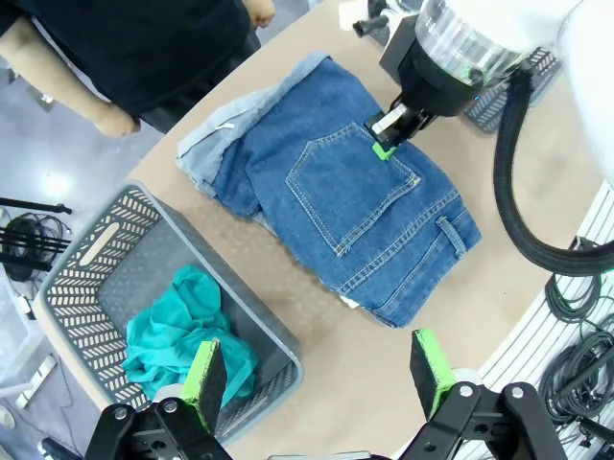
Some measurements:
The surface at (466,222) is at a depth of 40.1 cm.
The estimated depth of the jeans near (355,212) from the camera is 40.4 cm.
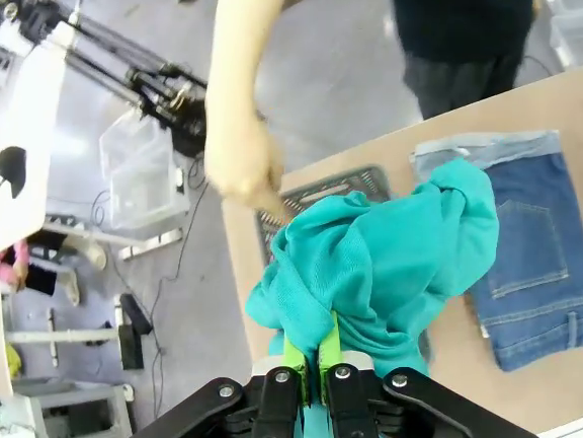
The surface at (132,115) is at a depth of 209.3 cm.
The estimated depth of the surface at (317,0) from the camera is 187.1 cm.
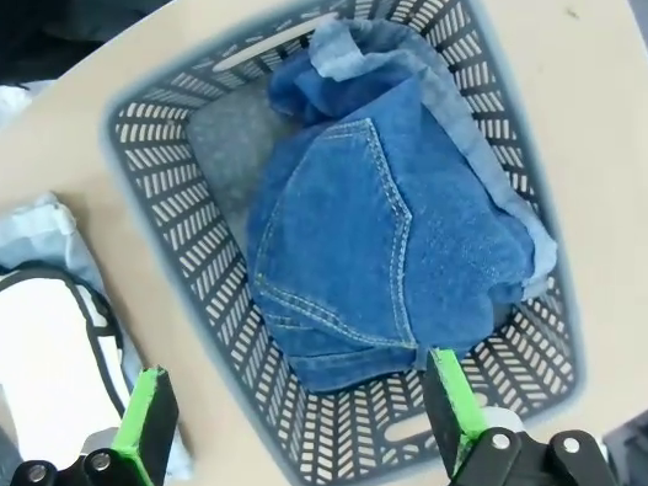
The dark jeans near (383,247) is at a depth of 22.4 cm.
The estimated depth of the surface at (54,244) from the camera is 35.3 cm.
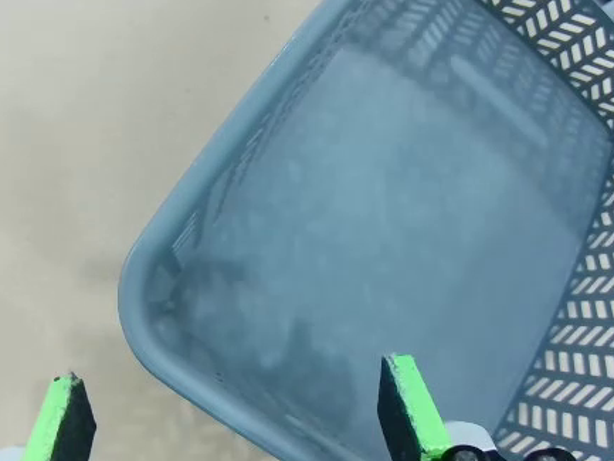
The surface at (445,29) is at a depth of 30.7 cm.
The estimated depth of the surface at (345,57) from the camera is 28.2 cm.
